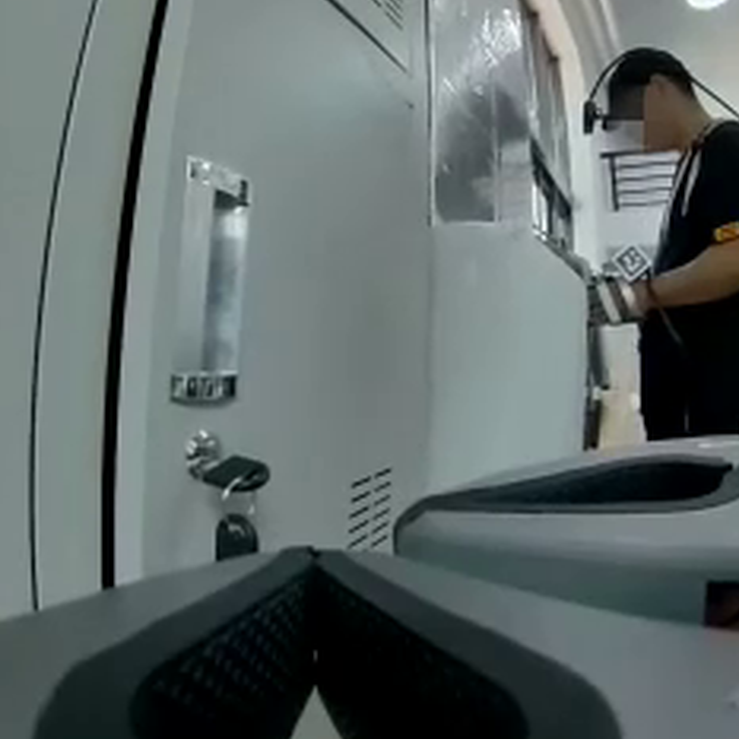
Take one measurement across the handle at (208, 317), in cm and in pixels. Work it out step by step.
Physical size ≈ 12.1 cm
Endpoints: (204, 401), (218, 167)
Apparent size = √((218 - 204)² + (401 - 167)²) = 234 px
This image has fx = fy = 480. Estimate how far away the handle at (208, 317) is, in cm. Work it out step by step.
Depth = focal length · physical size / apparent size = 480 · 12.1 / 234 = 24.8 cm
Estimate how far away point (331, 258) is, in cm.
31.6
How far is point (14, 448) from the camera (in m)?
0.162
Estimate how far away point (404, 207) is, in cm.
39.9
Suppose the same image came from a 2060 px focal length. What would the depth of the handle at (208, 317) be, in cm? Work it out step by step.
Depth = focal length · physical size / apparent size = 2060 · 12.1 / 234 = 106.5 cm
